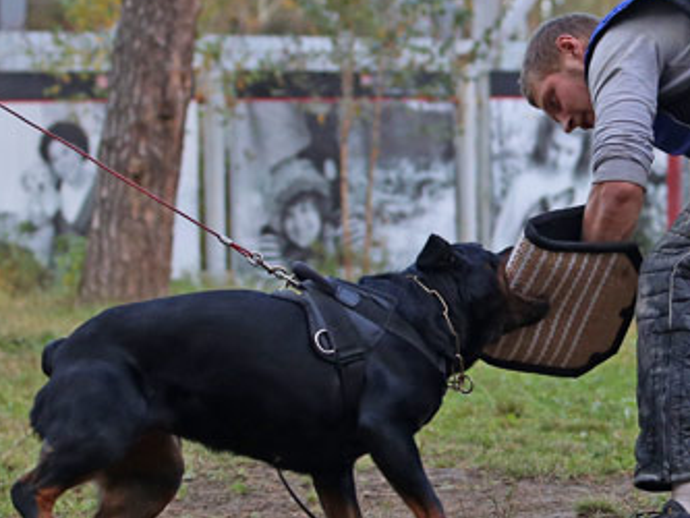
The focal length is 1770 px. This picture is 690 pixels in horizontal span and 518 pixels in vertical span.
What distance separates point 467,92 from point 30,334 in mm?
8542

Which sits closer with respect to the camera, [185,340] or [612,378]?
[185,340]

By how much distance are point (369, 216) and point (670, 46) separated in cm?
1354

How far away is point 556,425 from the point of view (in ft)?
29.0

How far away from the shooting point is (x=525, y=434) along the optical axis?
8608mm

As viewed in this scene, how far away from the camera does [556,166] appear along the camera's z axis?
20.5 meters

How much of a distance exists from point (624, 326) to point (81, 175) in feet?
45.5

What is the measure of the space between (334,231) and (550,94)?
46.2 ft

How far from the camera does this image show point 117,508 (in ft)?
17.5

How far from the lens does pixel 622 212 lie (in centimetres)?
508

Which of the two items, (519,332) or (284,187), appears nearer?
(519,332)

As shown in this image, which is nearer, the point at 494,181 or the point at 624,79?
the point at 624,79

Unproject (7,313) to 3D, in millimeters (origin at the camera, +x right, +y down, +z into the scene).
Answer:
(-2692, 439, 14255)

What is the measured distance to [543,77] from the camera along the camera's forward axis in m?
5.37

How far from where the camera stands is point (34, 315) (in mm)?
13904

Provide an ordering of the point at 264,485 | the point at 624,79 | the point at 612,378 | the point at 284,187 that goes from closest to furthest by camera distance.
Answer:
the point at 624,79, the point at 264,485, the point at 612,378, the point at 284,187

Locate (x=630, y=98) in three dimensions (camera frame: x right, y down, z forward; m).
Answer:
(0.81, -0.46, 4.98)

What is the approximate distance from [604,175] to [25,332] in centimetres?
821

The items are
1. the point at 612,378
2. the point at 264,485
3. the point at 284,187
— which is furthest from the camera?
the point at 284,187

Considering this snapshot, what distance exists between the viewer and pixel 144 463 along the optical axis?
5.37 m

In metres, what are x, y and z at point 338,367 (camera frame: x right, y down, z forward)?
(-0.02, 0.32, 5.15)

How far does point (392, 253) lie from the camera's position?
19656 mm

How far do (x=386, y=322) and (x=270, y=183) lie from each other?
14263 millimetres
